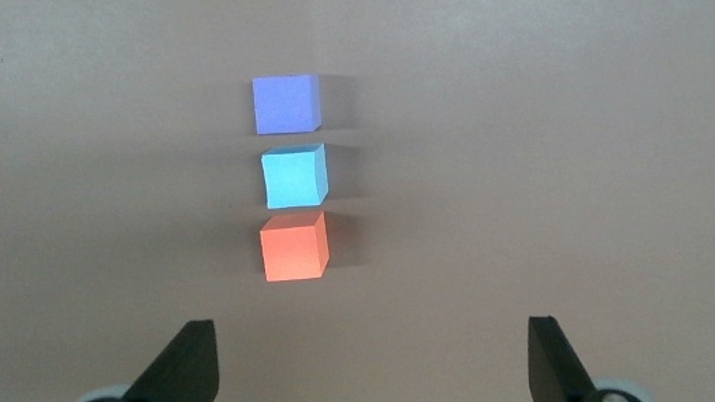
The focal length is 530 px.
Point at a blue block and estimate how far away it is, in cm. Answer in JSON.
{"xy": [297, 179], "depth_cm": 57.7}
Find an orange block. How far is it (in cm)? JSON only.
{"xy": [293, 238], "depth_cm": 58.4}
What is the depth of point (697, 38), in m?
0.612
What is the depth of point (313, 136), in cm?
63.3
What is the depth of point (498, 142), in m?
0.633
